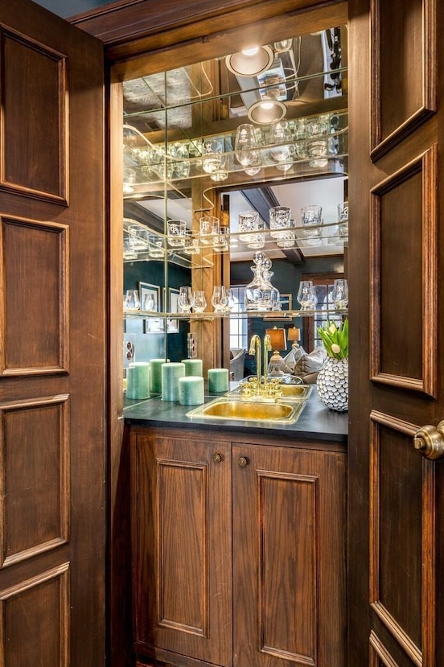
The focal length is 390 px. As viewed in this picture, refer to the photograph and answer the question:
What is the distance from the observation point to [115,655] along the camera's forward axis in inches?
54.7

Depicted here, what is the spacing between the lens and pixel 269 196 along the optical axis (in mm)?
2818

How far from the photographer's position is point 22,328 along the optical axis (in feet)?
3.57

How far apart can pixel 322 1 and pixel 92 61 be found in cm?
73

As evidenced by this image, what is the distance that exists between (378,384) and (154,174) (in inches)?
72.4

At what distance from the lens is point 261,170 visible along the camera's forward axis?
87.4 inches

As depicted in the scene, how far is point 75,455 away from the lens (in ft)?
3.99

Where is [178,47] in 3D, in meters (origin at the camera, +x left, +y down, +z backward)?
(0.14, -0.95, -1.29)

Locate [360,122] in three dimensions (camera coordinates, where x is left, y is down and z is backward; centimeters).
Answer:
(-36, -54, -100)

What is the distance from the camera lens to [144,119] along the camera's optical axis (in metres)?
2.27

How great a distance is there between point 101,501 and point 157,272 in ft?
4.44

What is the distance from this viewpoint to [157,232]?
2.25 meters

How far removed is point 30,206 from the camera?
1.10 m

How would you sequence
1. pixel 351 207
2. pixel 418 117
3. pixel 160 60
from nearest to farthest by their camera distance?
pixel 418 117 < pixel 351 207 < pixel 160 60

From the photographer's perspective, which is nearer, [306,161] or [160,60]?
[160,60]

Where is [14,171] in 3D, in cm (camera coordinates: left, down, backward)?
(57, -44, -106)

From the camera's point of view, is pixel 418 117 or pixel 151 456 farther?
pixel 151 456

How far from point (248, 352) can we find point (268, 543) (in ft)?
3.66

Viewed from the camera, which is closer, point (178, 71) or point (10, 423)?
point (10, 423)

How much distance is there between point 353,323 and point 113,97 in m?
1.14

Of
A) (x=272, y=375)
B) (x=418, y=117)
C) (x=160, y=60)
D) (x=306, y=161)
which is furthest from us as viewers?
(x=272, y=375)

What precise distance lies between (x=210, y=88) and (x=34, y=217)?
5.65ft

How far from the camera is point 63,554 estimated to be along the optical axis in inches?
46.5
